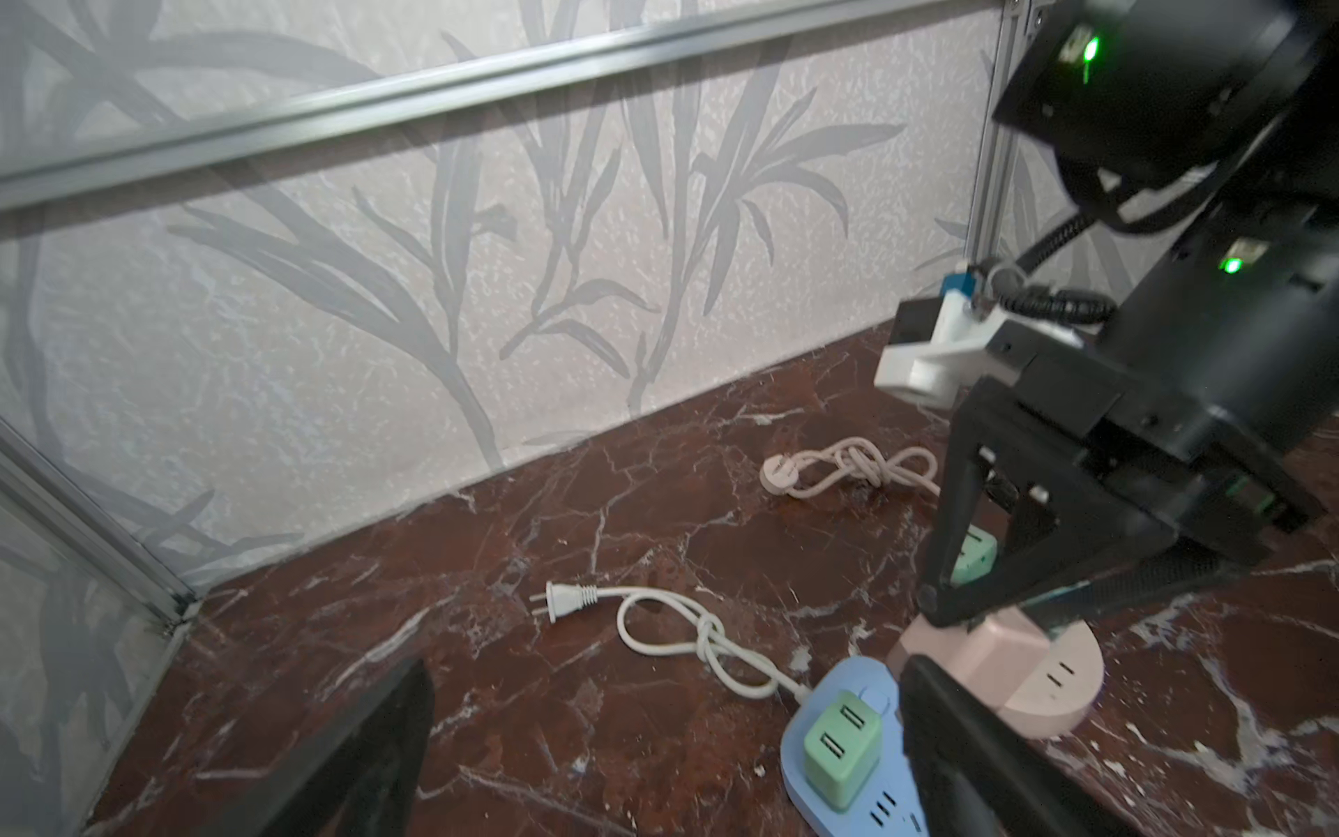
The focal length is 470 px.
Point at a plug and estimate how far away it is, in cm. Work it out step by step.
Position in the image: (844, 739)
Endpoints: (814, 788), (871, 709)
Span in pixels = sqrt((871 - 814)^2 + (788 - 709)^2) = 97 px
True span: about 4.9 cm
Depth = focal length * true span / span in pixels = 470 * 4.9 / 97 = 23.7 cm
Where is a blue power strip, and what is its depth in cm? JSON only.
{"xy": [886, 809], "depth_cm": 25.7}
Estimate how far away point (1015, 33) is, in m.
0.613
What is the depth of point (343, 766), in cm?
7.0
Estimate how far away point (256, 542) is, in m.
0.580
